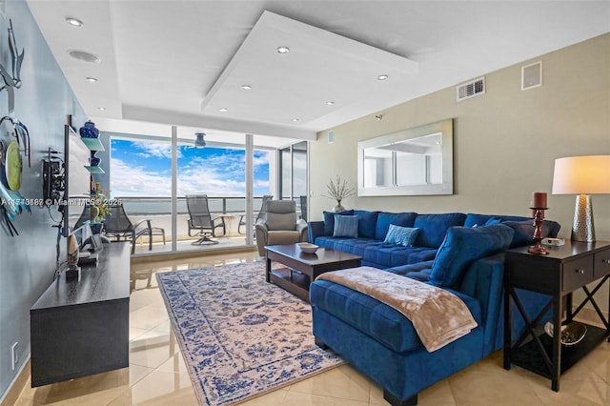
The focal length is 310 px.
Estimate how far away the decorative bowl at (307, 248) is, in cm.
359.2
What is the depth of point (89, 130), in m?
3.62
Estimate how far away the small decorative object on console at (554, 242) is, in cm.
228.8
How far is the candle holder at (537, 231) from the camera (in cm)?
192.9
